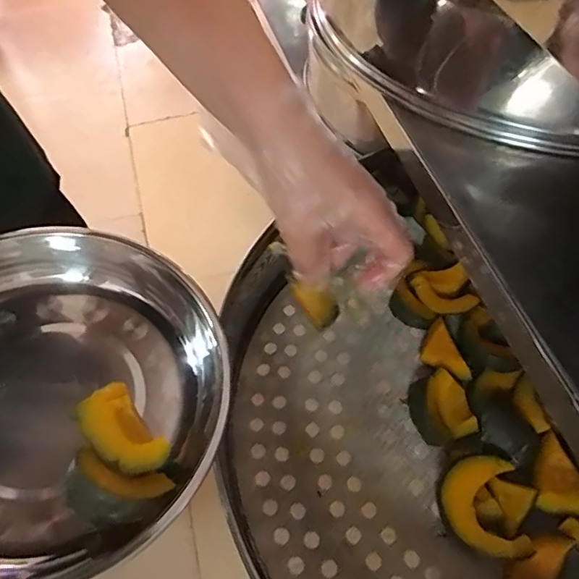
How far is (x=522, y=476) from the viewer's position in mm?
390

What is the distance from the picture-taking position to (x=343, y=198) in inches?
11.87

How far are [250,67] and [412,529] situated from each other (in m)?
0.36

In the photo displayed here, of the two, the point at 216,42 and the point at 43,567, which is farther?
the point at 216,42

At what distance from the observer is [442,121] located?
422mm

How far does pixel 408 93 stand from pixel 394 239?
0.18 meters

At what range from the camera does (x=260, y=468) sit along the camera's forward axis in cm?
42.0

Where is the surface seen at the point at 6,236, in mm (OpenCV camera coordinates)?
(-192, -36, 338)

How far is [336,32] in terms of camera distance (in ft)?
1.58

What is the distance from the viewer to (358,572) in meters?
0.38

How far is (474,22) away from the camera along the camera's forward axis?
41.2 cm

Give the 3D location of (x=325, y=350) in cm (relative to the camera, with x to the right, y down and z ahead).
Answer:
(3.5, 6.0, 48.4)

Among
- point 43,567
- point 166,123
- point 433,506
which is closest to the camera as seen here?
point 43,567

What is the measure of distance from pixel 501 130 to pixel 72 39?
1847mm

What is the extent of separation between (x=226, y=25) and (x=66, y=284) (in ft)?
0.67

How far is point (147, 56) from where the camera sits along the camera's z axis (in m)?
1.79

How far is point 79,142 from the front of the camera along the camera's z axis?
1378 millimetres

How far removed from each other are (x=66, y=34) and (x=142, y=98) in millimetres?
383

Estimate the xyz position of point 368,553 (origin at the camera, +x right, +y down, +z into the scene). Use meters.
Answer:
(0.061, 0.203, 0.383)

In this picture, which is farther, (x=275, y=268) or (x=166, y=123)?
(x=166, y=123)

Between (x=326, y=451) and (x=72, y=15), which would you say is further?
(x=72, y=15)

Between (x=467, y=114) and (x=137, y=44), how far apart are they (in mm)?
1694

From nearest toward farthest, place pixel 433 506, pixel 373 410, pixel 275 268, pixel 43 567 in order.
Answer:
1. pixel 43 567
2. pixel 433 506
3. pixel 373 410
4. pixel 275 268
